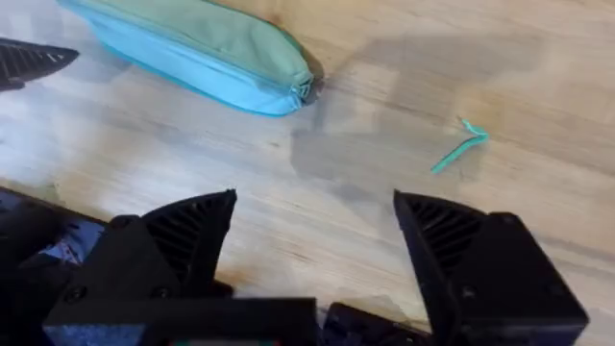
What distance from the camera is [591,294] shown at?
38.5 cm

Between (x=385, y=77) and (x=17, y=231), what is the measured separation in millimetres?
452

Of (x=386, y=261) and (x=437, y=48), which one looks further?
(x=386, y=261)

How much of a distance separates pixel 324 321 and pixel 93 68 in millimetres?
408

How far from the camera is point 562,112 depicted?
0.341 meters

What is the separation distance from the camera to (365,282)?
423 mm

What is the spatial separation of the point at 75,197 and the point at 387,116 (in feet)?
1.317

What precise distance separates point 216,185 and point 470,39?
0.311 metres

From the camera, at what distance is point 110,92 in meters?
0.404

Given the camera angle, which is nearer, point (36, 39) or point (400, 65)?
point (400, 65)

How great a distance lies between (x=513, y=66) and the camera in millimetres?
337

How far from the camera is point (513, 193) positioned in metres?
0.369

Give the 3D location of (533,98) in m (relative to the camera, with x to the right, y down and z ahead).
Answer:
(0.216, -0.068, 0.341)

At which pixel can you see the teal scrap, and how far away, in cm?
(460, 152), 36.6 cm

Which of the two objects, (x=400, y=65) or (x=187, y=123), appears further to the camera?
(x=187, y=123)

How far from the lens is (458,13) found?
332 mm

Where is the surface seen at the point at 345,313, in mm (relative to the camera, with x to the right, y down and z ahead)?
(41, 179, 430)

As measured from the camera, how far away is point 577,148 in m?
0.348
